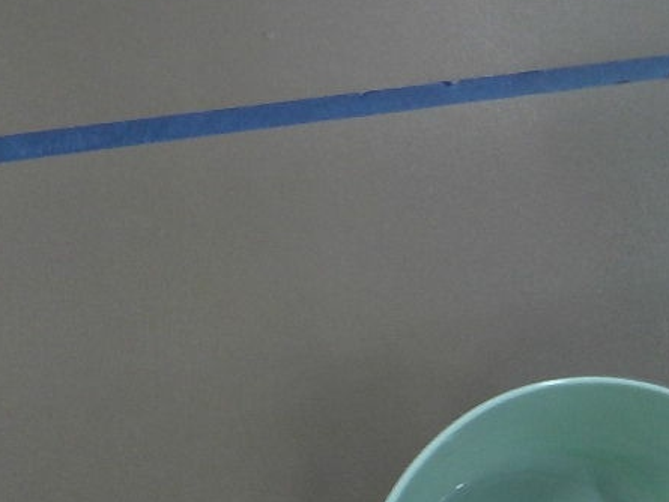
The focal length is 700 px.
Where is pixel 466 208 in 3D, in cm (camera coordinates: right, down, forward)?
(4.3, -1.4, 23.1)

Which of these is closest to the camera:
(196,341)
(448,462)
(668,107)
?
(448,462)

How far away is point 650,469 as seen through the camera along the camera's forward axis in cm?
18.7

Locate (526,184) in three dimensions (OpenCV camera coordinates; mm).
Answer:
(65, -22, 238)

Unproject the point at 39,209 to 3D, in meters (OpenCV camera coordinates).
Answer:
(-0.090, -0.013, 0.213)

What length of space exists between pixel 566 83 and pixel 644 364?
0.10 m

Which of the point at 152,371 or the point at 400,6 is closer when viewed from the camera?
the point at 152,371

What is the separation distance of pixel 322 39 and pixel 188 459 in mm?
150

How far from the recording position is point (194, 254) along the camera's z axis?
21.3 cm

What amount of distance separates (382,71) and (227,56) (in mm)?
54

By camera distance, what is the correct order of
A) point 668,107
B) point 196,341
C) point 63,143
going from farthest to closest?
point 668,107 > point 63,143 > point 196,341

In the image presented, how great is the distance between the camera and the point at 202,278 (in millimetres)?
210

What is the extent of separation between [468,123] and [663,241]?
0.248ft

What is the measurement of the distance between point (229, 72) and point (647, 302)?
0.16 m

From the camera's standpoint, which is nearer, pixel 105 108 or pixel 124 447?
pixel 124 447

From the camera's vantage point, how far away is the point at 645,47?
0.27 meters

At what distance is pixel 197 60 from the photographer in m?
0.24

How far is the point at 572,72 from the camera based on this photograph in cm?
25.9

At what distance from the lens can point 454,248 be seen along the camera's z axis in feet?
0.74

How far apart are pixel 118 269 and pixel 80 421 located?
0.150 ft

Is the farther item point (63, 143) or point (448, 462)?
point (63, 143)

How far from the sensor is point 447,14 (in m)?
0.26

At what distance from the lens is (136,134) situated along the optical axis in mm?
227
